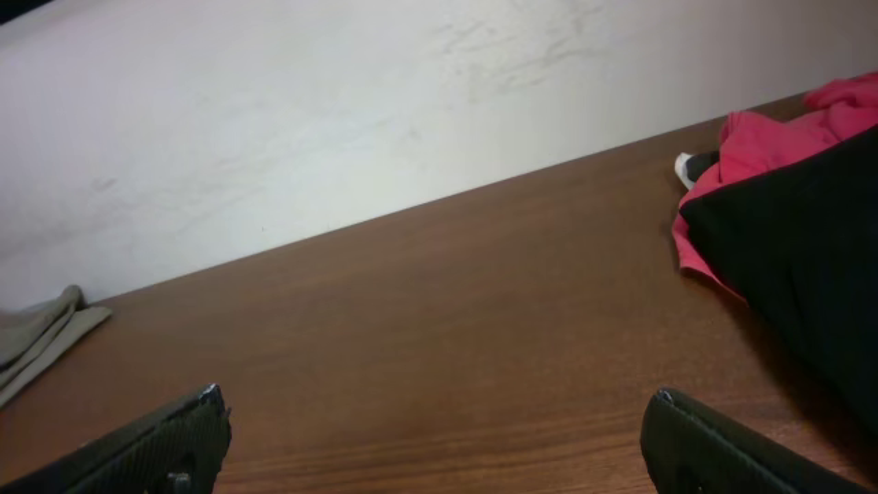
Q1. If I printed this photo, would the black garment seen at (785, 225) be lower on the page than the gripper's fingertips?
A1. No

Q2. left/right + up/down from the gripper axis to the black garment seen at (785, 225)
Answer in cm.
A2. 24.5 cm right and 4.5 cm down

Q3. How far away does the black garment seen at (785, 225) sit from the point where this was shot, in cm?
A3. Approximately 31.0 cm

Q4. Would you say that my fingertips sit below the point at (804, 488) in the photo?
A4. No

